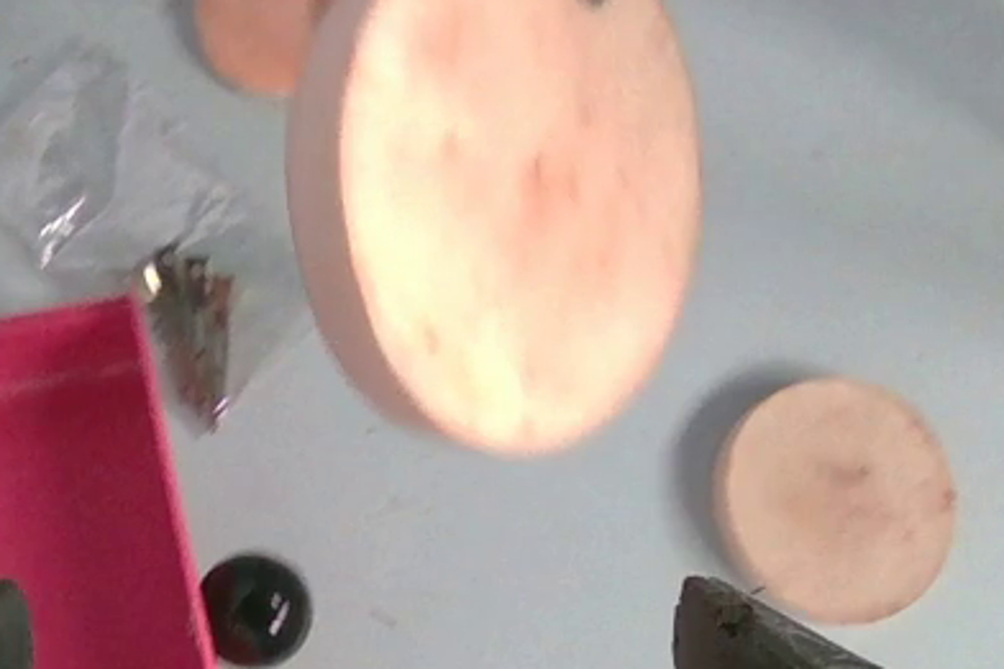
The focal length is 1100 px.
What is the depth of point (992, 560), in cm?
40.6
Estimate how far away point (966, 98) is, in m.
0.43
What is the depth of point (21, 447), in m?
0.30
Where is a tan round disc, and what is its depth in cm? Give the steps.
Position in the image: (833, 493)
Edges: (834, 380), (834, 621)
Size in the image = 621 - 380 = 241 px
Actual size ~ 8.6 cm
Depth = focal length * actual size / size in the image = 1100 * 8.6 / 241 = 39.3 cm
